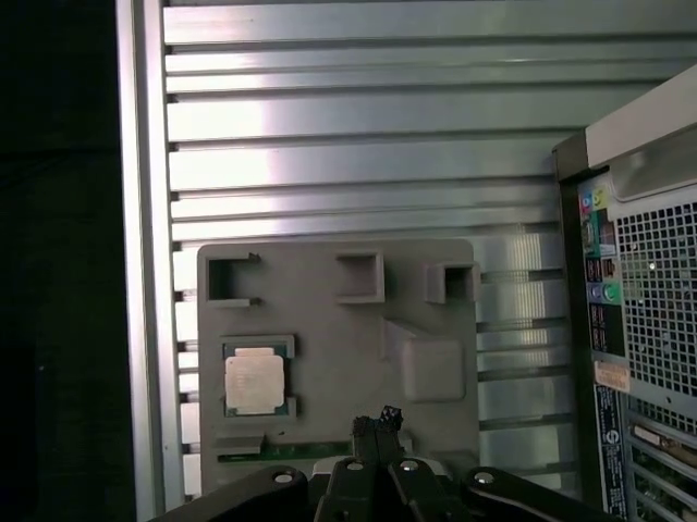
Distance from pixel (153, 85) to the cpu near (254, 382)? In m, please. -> 0.249 metres.
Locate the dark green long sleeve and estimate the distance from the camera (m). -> Can't see any dark green long sleeve.
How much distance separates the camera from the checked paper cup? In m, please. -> Not in this picture.
